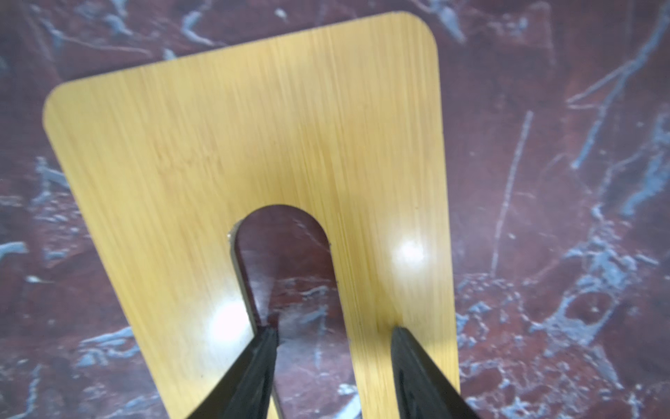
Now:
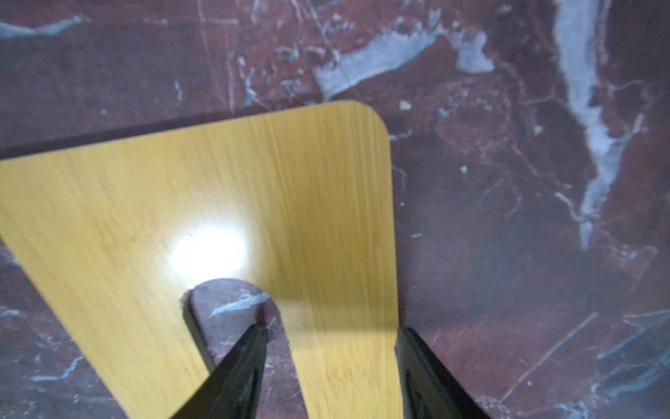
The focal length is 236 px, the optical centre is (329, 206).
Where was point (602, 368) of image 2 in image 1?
[586, 179]
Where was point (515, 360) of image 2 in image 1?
[473, 210]
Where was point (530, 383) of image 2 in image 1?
[511, 235]
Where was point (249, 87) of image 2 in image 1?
[53, 28]
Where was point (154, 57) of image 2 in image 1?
out of view
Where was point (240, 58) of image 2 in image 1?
[33, 6]
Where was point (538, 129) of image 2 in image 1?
out of view
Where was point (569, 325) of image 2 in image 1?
[507, 139]
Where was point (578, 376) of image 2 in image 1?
[564, 201]
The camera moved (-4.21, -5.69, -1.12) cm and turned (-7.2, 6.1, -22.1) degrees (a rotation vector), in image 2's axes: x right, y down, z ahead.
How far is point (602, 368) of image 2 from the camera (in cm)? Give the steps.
In image 1: (586, 179)
Lens distortion: small, but non-square pixels can throw off triangulation
Depth: about 11.1 cm
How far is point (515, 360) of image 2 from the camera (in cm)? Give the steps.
In image 1: (473, 210)
Lens distortion: small, but non-square pixels can throw off triangulation
Depth: about 10.8 cm
